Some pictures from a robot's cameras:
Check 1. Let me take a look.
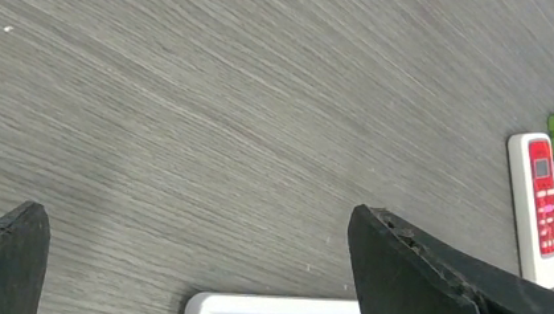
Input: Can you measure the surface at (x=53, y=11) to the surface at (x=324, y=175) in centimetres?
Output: 18 cm
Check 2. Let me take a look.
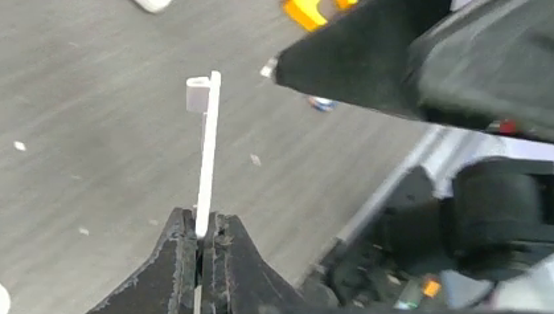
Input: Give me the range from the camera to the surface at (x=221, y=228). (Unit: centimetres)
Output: 13 cm
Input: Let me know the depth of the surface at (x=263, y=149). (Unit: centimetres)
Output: 46 cm
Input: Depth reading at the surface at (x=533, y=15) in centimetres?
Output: 16 cm
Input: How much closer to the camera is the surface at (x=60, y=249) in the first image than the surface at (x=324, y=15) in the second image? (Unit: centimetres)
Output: 34 cm
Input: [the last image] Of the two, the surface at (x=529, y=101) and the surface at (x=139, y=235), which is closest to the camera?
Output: The surface at (x=529, y=101)
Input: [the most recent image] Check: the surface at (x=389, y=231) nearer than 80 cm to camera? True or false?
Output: True
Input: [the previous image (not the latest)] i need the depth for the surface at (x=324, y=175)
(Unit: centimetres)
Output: 35 cm
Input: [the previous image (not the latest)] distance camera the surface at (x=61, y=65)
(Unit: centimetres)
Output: 24 cm
